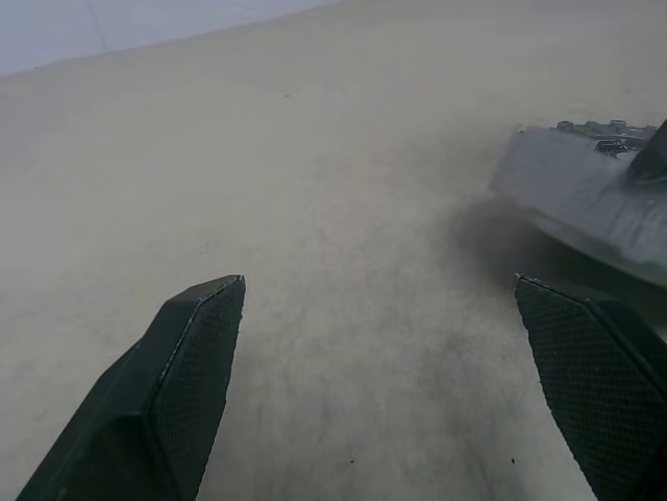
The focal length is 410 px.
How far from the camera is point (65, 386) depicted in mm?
148

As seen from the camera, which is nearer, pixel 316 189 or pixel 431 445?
pixel 431 445

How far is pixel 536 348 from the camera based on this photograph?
0.092 metres

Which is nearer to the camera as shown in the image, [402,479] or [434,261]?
[402,479]

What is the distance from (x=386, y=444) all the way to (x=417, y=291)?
66 millimetres

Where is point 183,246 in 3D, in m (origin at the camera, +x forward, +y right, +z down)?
(0.203, -0.076, -0.002)

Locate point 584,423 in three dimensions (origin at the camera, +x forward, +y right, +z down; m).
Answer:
(0.074, 0.045, 0.031)

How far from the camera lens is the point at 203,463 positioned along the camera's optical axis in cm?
7.3

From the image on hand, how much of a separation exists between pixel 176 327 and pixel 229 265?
0.408 ft

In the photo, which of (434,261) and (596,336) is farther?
(434,261)

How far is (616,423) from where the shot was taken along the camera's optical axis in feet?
0.216

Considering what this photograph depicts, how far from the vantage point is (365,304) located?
0.561 feet

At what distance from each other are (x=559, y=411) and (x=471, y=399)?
0.061 m

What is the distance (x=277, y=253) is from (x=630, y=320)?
0.487 feet

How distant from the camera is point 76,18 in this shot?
550 mm

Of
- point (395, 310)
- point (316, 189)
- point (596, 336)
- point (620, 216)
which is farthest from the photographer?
point (316, 189)

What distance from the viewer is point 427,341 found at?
157mm

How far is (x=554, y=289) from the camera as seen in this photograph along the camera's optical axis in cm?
8.6

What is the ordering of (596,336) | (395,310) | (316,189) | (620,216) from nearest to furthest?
(596,336) → (620,216) → (395,310) → (316,189)

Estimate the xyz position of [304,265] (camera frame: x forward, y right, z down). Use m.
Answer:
(0.189, -0.014, 0.006)

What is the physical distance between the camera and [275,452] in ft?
0.424

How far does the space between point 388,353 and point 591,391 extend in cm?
8.7

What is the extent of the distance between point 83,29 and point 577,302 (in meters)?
0.700
